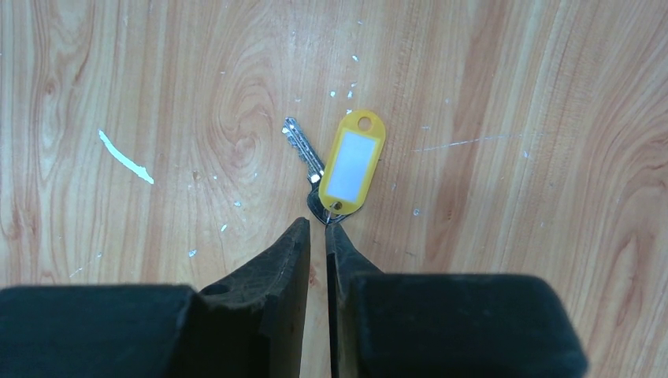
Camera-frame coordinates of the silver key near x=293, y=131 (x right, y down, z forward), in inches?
[-0.7, -1.0, 6.1]
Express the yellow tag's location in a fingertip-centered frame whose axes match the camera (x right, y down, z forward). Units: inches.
[0.7, -1.5, 0.1]
